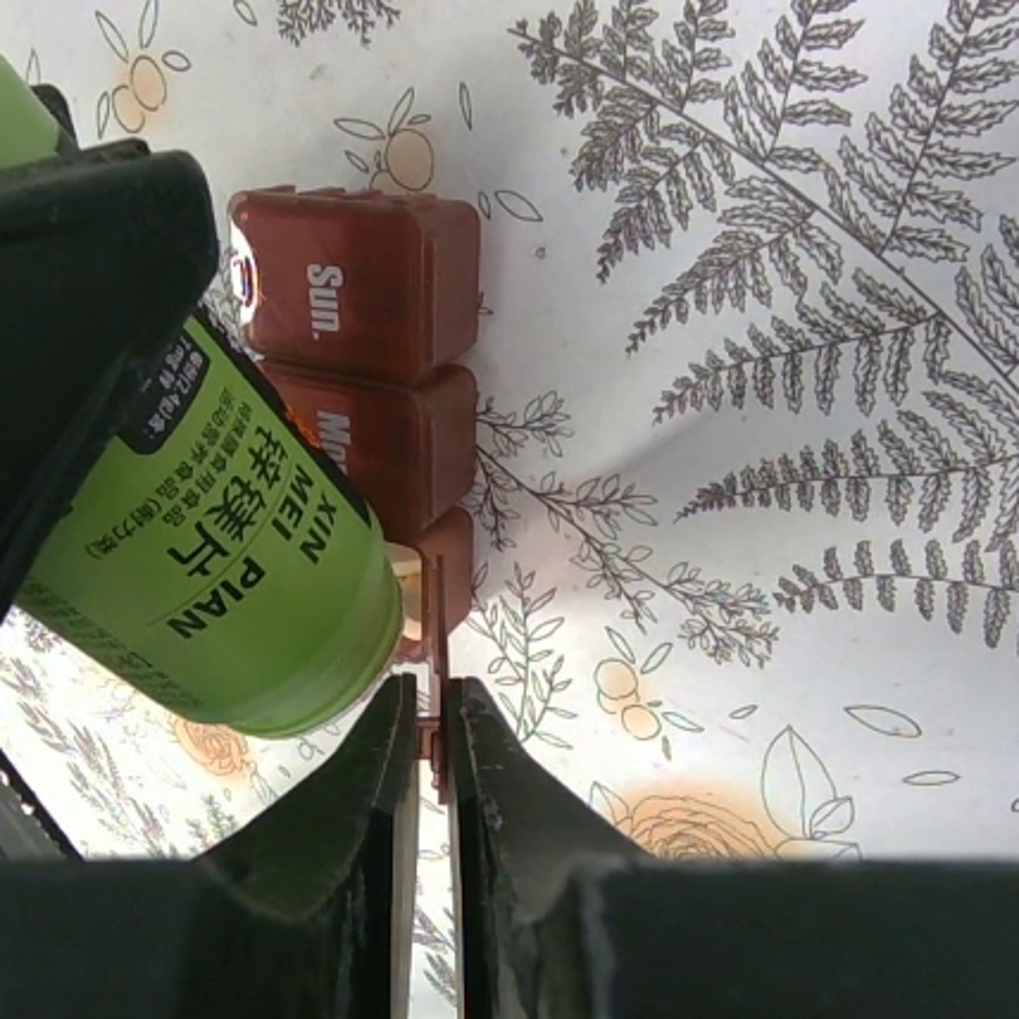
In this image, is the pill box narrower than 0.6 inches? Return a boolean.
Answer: False
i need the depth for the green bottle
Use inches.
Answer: 4.9 inches.
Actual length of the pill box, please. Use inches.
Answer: 1.7 inches.
